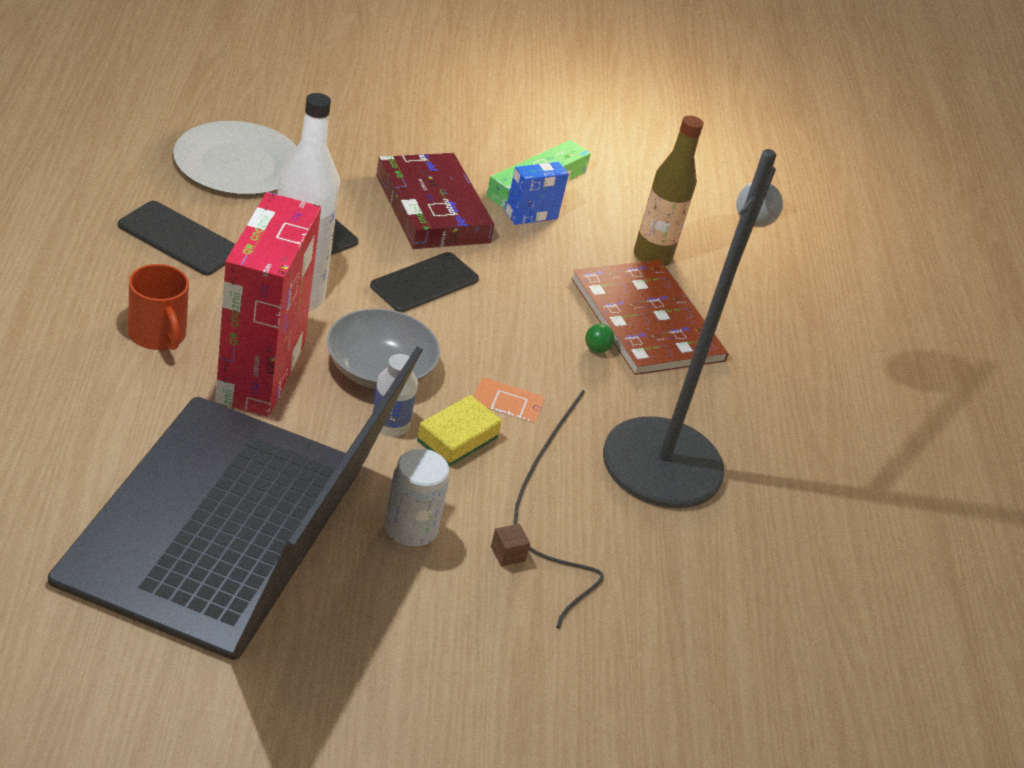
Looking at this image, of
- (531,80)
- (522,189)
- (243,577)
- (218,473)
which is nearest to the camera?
(243,577)

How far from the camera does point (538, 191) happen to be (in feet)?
7.328

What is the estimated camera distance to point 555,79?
259.6 cm

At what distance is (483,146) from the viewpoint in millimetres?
2402

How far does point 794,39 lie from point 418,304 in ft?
3.799

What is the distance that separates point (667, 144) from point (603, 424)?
710mm

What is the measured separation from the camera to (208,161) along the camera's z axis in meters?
2.232

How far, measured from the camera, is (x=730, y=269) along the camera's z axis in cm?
171.7

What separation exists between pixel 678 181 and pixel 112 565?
0.960 metres

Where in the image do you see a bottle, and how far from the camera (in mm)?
[405, 401], 1845 mm

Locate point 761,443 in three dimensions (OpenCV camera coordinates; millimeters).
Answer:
(323, 77, 1994)

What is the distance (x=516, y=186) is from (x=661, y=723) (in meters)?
0.896

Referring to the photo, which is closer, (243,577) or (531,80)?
(243,577)

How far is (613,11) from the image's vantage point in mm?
2819

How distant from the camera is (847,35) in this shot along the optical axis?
114.89 inches

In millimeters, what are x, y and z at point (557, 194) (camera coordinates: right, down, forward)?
(67, -278, 2255)

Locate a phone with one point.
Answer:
(424, 281)

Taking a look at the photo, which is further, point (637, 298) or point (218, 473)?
point (637, 298)

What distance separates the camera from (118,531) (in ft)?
5.494
